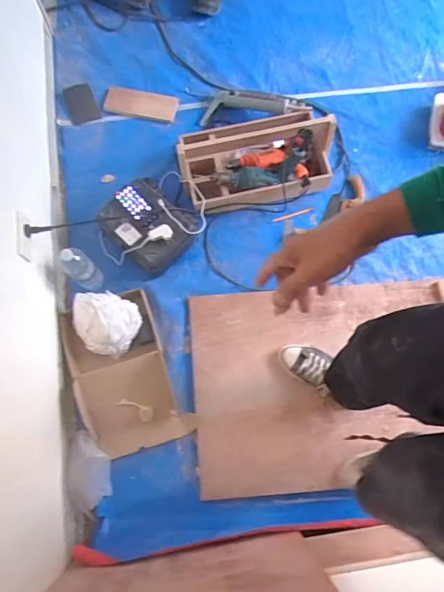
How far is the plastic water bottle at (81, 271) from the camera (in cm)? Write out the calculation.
Edges: (62, 249), (99, 289)
True size across the view ≈ 16.4 cm
Size in pixels = √((99 - 62)² + (289 - 249)²) = 54 px
Focal length ≈ 420 px
Depth = focal length · true size / size in pixels = 420 · 16.4 / 54 = 127.6 cm
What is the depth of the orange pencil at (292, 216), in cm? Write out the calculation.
Edges: (272, 221), (313, 209)
True size across the view ≈ 14.9 cm
Size in pixels = √((313 - 272)² + (221 - 209)²) = 43 px
Depth = focal length · true size / size in pixels = 420 · 14.9 / 43 = 145.5 cm
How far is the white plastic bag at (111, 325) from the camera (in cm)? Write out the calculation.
Edges: (72, 321), (143, 321)
True size across the view ≈ 20.9 cm
Size in pixels = 143 - 72 = 71 px
Depth = focal length · true size / size in pixels = 420 · 20.9 / 71 = 123.6 cm
